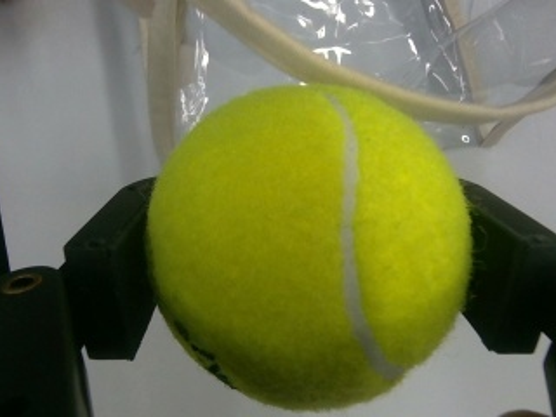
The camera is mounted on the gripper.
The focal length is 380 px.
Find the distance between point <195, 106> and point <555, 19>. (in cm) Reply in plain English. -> They're about 30.1 centimetres apart.
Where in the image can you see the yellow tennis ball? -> <311, 244>
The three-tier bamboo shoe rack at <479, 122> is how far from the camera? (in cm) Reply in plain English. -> I don't see the three-tier bamboo shoe rack anywhere in the frame.
